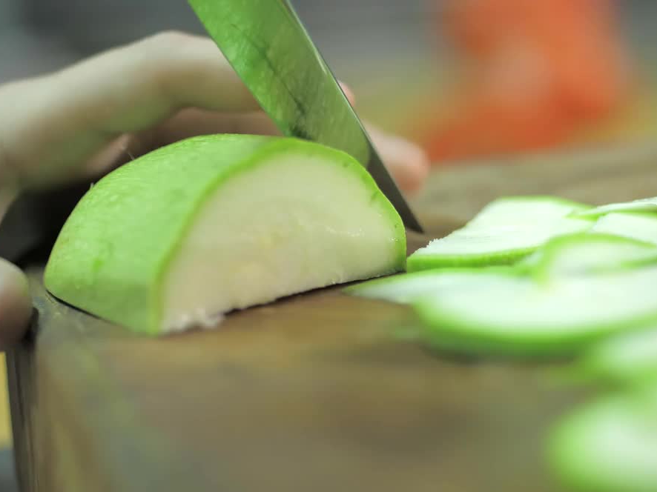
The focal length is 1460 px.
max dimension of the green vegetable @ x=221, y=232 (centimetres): 8.8
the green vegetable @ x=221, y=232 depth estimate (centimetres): 36.6
